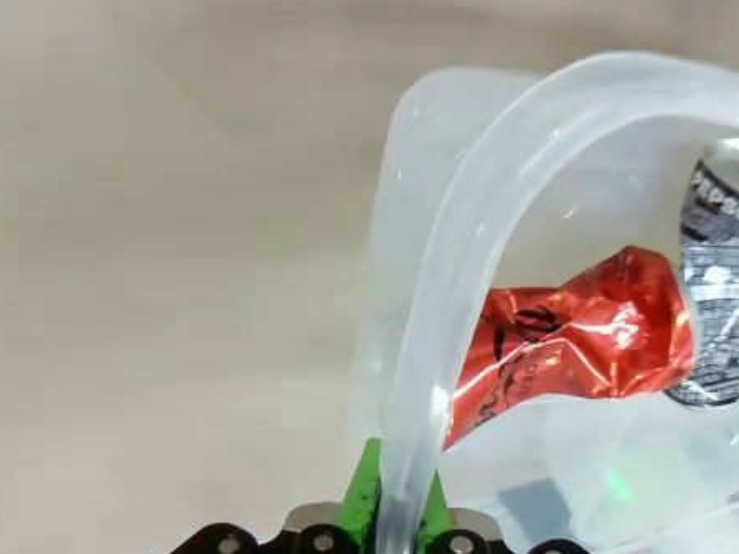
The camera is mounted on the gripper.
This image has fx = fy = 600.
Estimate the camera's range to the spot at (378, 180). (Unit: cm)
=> 34.9cm
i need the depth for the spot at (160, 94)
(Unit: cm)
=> 29.0cm
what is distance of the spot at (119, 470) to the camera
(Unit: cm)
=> 37.9cm
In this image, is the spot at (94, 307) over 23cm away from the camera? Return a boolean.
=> true
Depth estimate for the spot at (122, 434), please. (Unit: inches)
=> 14.5in
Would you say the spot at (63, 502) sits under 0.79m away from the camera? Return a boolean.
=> true
